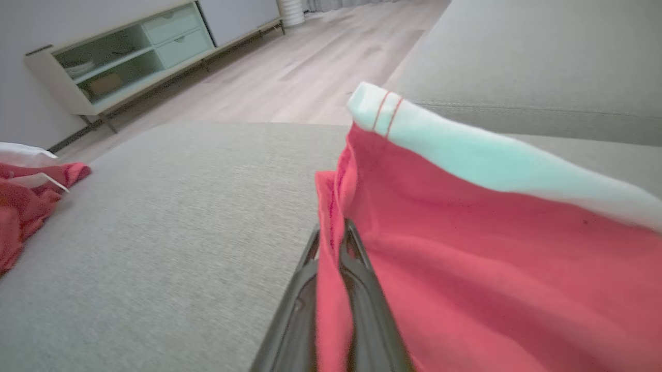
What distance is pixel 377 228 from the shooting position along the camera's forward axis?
157 millimetres

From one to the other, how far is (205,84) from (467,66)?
2.031 metres

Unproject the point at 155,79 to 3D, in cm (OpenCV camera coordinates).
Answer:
(-117.3, -84.8, 166.3)

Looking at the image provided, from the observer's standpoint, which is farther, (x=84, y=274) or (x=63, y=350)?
(x=84, y=274)

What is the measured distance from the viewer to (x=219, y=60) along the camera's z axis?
2.349 meters

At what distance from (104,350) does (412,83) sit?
490 millimetres

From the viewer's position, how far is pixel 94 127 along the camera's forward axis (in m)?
1.708

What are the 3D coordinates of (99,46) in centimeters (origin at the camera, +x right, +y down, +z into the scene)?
(-150.7, -104.3, 157.4)

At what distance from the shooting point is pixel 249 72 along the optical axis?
1899mm

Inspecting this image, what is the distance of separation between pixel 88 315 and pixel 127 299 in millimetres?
32

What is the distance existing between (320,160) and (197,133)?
235mm

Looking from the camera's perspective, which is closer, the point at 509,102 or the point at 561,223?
the point at 561,223

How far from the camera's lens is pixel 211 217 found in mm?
217

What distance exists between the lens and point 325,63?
66.64 inches

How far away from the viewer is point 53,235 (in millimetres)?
257

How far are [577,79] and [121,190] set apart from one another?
589 millimetres

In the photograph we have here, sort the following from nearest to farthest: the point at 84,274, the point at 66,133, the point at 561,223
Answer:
1. the point at 561,223
2. the point at 84,274
3. the point at 66,133

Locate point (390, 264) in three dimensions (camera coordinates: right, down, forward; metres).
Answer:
(0.032, 0.032, 0.139)

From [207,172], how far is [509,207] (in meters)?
0.271

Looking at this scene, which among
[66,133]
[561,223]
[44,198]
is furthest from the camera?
[66,133]

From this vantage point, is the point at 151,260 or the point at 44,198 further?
the point at 44,198

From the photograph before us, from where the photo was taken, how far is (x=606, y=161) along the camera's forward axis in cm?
18.8

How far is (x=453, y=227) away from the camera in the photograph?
15.2 centimetres
